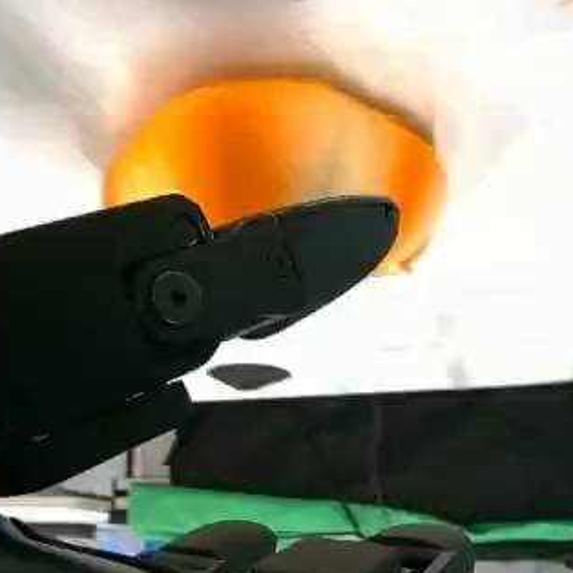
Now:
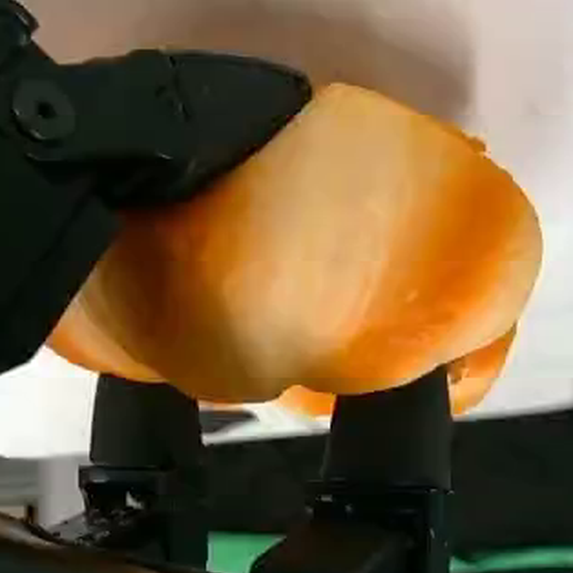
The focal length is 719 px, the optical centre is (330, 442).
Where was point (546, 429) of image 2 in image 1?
[550, 409]
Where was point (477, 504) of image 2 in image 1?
[481, 476]
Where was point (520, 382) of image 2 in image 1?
[527, 354]
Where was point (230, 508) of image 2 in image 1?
[249, 470]
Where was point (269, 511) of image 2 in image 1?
[286, 475]
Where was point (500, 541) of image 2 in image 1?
[501, 512]
